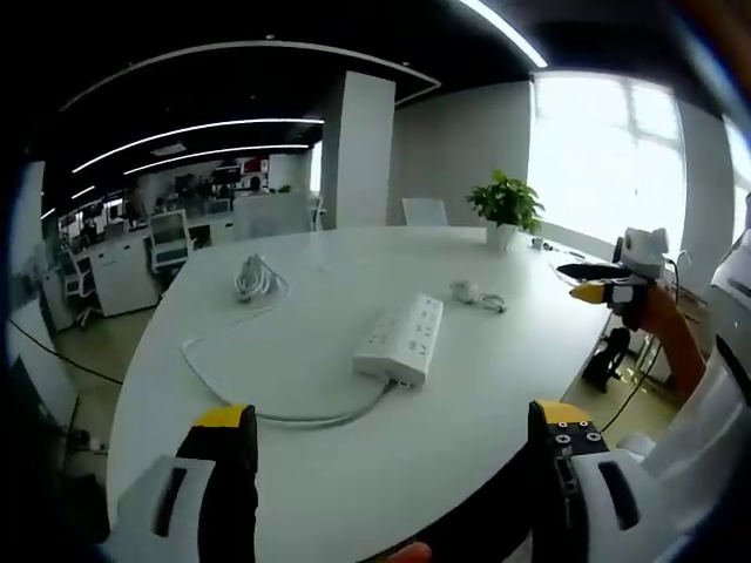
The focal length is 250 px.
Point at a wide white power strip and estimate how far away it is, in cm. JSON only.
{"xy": [394, 352], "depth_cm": 29.6}
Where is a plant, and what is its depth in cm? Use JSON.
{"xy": [507, 202], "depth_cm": 93.5}
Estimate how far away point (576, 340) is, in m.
0.376
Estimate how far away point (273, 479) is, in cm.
15.5
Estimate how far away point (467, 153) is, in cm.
259.9
